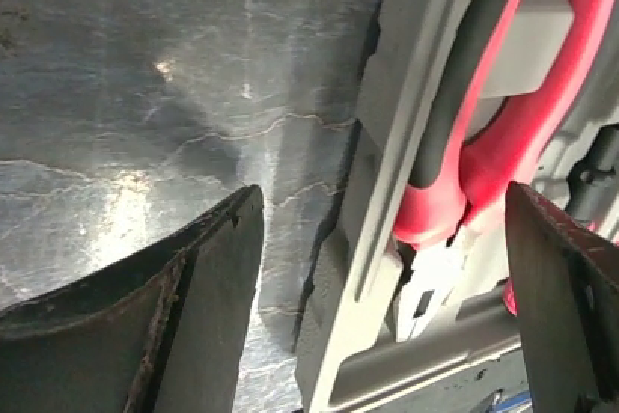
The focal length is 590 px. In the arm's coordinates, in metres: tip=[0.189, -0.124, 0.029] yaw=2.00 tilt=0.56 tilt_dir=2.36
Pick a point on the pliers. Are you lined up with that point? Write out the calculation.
Pliers: at (452, 202)
Going straight down, the gripper lands at: (382, 200)
Error right in the image: about 0.020 m
Error up in the image: about -0.009 m
Image right, in the arm's axes = (cos(yaw), sin(yaw)) = (cos(2.00), sin(2.00)) = (-0.416, 0.909)
Image up, in the arm's axes = (-sin(yaw), cos(yaw)) = (-0.909, -0.416)
Move = error right * image right + error up * image up = 0.020 * (-0.416, 0.909) + (-0.009) * (-0.909, -0.416) = (0.000, 0.022) m
Target = tip + move = (0.189, -0.124) + (0.000, 0.022) = (0.189, -0.102) m
Length of the move = sqrt(0.000^2 + 0.022^2) = 0.022 m
Lined up (within 0.02 m)? 0.022 >= 0.02, so no
